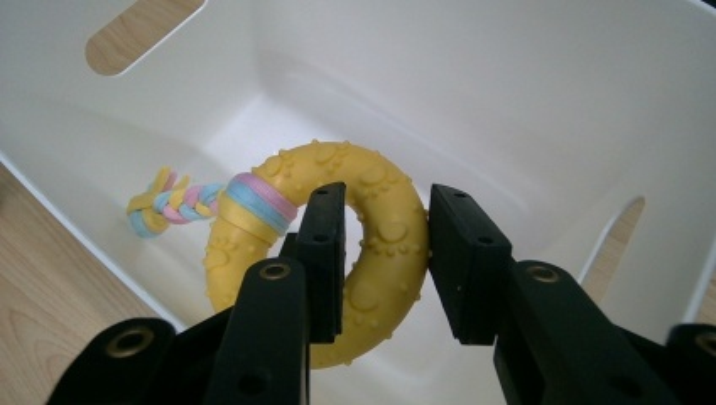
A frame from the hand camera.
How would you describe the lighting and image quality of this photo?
The lighting is soft and fairly dim, and the picture is slightly grainy but clear enough to make out the objects.
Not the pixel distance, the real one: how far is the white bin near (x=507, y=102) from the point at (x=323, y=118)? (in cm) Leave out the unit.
13.7
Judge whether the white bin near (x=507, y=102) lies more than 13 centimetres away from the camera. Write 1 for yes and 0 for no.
1
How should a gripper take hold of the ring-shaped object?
Close the jaws on either side of one section of the ring and squeeze gently before lifting.
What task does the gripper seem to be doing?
Picking up or placing a toy
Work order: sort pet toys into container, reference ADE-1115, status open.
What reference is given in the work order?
The work order's reference is ADE-1115.
